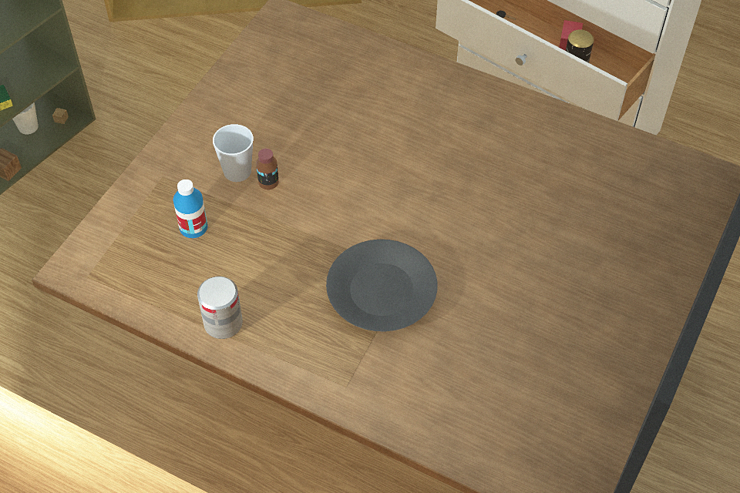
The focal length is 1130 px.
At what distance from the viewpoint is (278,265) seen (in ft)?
7.316

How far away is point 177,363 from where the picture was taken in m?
2.832

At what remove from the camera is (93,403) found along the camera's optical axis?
276.6 centimetres

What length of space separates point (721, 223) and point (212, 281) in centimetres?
103.7

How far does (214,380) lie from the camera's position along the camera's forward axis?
280.4 centimetres

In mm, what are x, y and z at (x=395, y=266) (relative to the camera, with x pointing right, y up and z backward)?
(51, -40, -2224)

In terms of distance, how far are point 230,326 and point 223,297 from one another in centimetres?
7.2

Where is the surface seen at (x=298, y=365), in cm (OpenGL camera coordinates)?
(-13.3, -22.2, -209.7)

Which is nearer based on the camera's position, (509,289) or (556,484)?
(556,484)

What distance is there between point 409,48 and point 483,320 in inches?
29.53

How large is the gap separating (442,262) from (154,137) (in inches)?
27.17

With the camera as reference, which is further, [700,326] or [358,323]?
[358,323]

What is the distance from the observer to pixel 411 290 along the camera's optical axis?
2.192 meters

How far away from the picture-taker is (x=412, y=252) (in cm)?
222.6

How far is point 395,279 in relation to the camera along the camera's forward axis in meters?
2.207

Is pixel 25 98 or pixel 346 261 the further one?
pixel 25 98

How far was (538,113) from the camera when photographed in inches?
97.34
